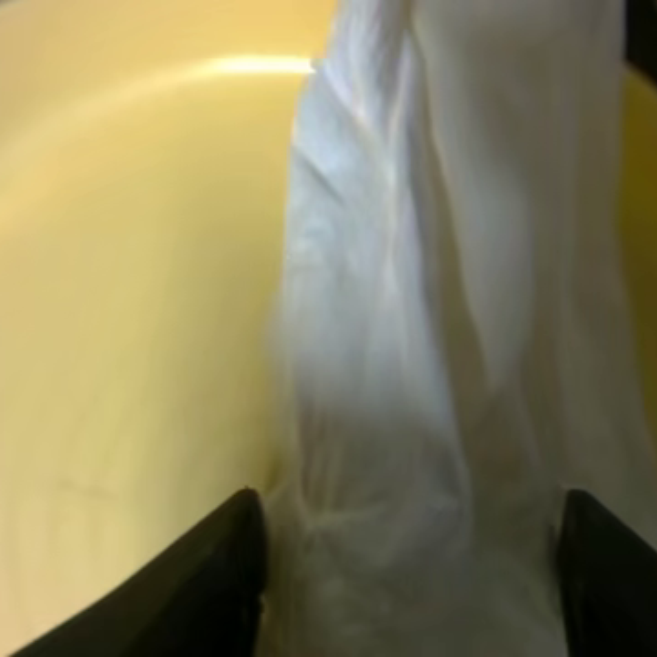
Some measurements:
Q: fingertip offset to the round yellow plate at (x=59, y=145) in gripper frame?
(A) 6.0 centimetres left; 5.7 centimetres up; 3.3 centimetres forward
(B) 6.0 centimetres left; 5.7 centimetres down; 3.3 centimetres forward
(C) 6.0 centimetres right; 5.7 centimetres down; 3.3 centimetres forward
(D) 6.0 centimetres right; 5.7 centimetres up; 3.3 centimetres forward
(A) 6.0 centimetres left; 5.7 centimetres up; 3.3 centimetres forward
